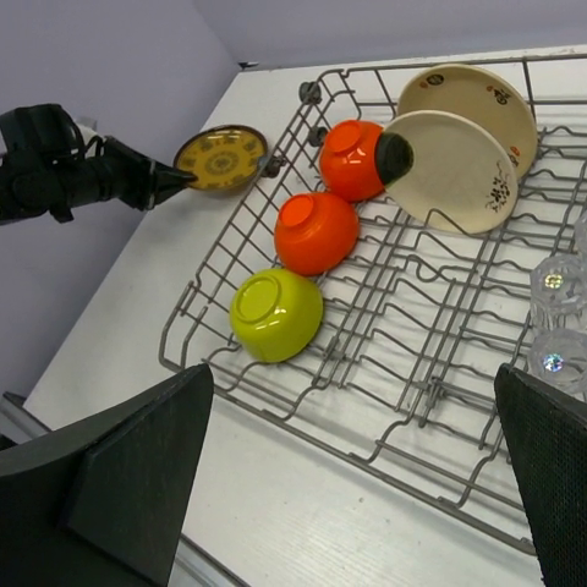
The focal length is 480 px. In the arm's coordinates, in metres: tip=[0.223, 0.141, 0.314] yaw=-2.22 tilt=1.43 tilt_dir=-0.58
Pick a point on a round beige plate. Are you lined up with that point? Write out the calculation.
Round beige plate: pixel (465, 91)
Where the gripper would land if lowered vertically: (517, 496)
Gap right in the image ≈ 0.027 m (measured parallel to the ground, though from here the point appears left of the landing spot)
Gap up in the image ≈ 0.355 m
Image right, in the arm's axes = (cos(yaw), sin(yaw)) = (cos(-2.22), sin(-2.22)) = (-0.605, -0.797)
Image up, in the arm's axes = (-sin(yaw), cos(yaw)) = (0.797, -0.605)
Move = gap right × image right + gap up × image up = 0.027 × (-0.605, -0.797) + 0.355 × (0.797, -0.605) = (0.267, -0.236) m
Goal = tip + move = (0.223, 0.141) + (0.267, -0.236) = (0.490, -0.095) m
Length of the move = √(0.267² + (-0.236)²) = 0.356 m
Lined up (within 0.02 m)? 0.356 ≥ 0.02, so no
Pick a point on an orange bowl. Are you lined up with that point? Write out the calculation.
Orange bowl: pixel (316, 231)
Where the gripper would land if lowered vertically: (517, 496)
Gap right in the image ≈ -0.170 m
Gap up in the image ≈ 0.288 m
Image right, in the arm's axes = (cos(yaw), sin(yaw)) = (cos(-2.22), sin(-2.22)) = (-0.605, -0.797)
Image up, in the arm's axes = (-sin(yaw), cos(yaw)) = (0.797, -0.605)
Move = gap right × image right + gap up × image up = -0.170 × (-0.605, -0.797) + 0.288 × (0.797, -0.605) = (0.332, -0.039) m
Goal = tip + move = (0.223, 0.141) + (0.332, -0.039) = (0.555, 0.102) m
Length of the move = √(0.332² + (-0.039)²) = 0.334 m
Lined up (within 0.02 m)? 0.334 ≥ 0.02, so no
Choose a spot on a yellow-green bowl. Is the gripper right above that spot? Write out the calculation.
Yellow-green bowl: pixel (278, 305)
Where the gripper would land if lowered vertically: (517, 496)
Gap right in the image ≈ -0.208 m
Gap up in the image ≈ 0.198 m
Image right, in the arm's axes = (cos(yaw), sin(yaw)) = (cos(-2.22), sin(-2.22)) = (-0.605, -0.797)
Image up, in the arm's axes = (-sin(yaw), cos(yaw)) = (0.797, -0.605)
Move = gap right × image right + gap up × image up = -0.208 × (-0.605, -0.797) + 0.198 × (0.797, -0.605) = (0.284, 0.046) m
Goal = tip + move = (0.223, 0.141) + (0.284, 0.046) = (0.507, 0.187) m
Length of the move = √(0.284² + 0.046²) = 0.288 m
Lined up (within 0.02 m)? 0.288 ≥ 0.02, so no
